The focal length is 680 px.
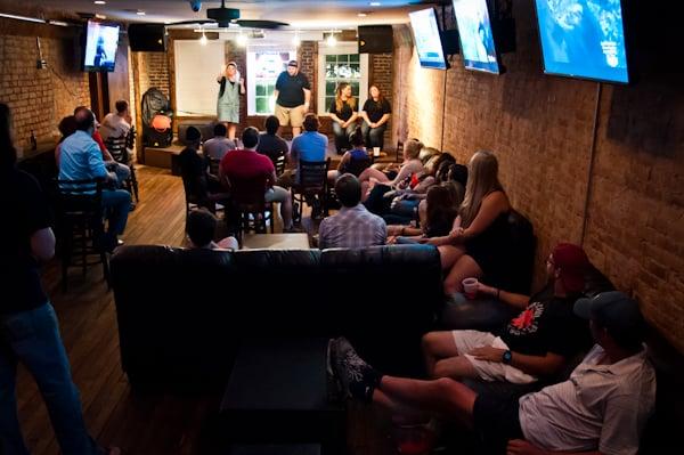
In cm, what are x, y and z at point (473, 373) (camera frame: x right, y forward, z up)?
(67, 346, -74)

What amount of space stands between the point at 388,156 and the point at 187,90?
4.65 m

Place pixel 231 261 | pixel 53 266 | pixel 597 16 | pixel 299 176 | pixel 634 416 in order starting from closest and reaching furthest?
pixel 634 416 < pixel 597 16 < pixel 231 261 < pixel 53 266 < pixel 299 176

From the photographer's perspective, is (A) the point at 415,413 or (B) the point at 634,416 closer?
(B) the point at 634,416

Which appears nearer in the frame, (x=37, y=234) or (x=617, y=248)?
(x=37, y=234)

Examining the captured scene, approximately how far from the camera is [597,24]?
323cm

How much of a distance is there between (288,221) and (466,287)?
154 inches

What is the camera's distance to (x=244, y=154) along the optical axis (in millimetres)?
6816

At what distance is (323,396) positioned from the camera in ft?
10.5

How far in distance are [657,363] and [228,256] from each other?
7.56 feet

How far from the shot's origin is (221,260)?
12.9ft

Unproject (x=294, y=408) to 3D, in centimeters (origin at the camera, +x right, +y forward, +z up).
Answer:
(-21, 309, -82)

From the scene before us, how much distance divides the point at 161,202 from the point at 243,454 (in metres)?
7.20

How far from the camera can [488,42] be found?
17.7 feet

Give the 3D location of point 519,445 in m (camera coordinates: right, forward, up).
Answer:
(0.74, 2.82, -0.90)

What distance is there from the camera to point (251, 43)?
14.0m

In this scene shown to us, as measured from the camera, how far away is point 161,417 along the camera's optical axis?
155 inches

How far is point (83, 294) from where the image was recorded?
5.87 metres

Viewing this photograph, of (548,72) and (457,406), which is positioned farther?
(548,72)

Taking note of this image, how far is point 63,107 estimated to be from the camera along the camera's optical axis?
1009 centimetres

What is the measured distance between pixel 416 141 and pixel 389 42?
13.6 feet

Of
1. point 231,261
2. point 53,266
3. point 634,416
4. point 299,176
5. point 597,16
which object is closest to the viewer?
point 634,416

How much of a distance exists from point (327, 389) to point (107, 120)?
783cm
